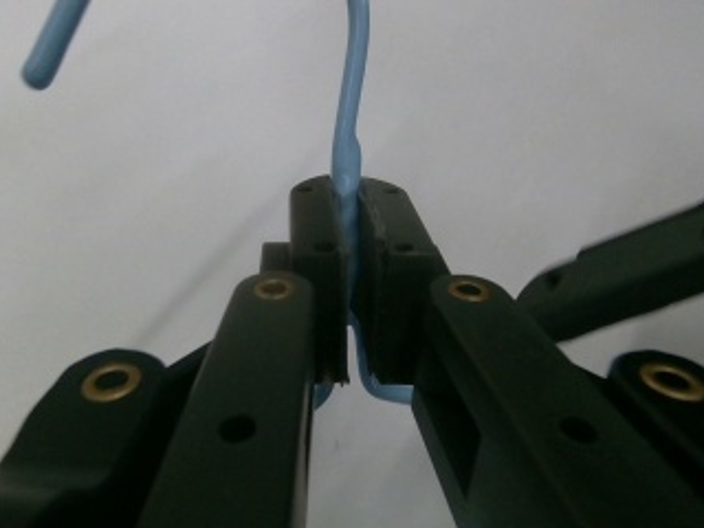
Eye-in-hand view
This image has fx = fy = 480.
**need distance the surface at (x=243, y=141) to the surface at (x=265, y=210)
Measure in centimeters. Write numbers in words.**
three centimetres

**Camera distance of the surface at (x=128, y=58) (centimeters)? Write numbers in words.**
nineteen centimetres

**What distance separates the surface at (x=243, y=141) from the camera (centimeters)? Write numbers in words.**
nineteen centimetres

**Report the point-to-point distance between the surface at (x=128, y=58) and the surface at (x=553, y=317). Measure in centimeters. Write numbers in words.**
eighteen centimetres

**Need depth of the surface at (x=14, y=478) from the camera. Measure in centimeters. Write numbers in words.**
five centimetres

**dist the surface at (x=1, y=212) to the surface at (x=535, y=188) (centimeters)? Write numbers in words.**
twenty-one centimetres

**Which would the camera see as farther away: the surface at (x=553, y=317) or the surface at (x=535, y=188)?**
the surface at (x=535, y=188)

